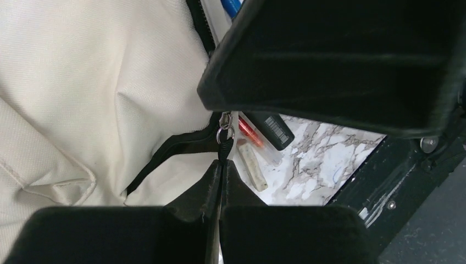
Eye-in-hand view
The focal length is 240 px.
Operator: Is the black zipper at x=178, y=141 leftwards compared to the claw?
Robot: yes
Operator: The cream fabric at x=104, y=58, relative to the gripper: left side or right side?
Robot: Confirmed: left.
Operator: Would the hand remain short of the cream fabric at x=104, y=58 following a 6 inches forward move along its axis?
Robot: no
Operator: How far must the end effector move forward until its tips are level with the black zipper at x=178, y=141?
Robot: 0.030 meters in the pointing direction.
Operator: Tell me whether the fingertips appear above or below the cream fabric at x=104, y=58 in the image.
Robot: In the image, the fingertips are below the cream fabric at x=104, y=58.
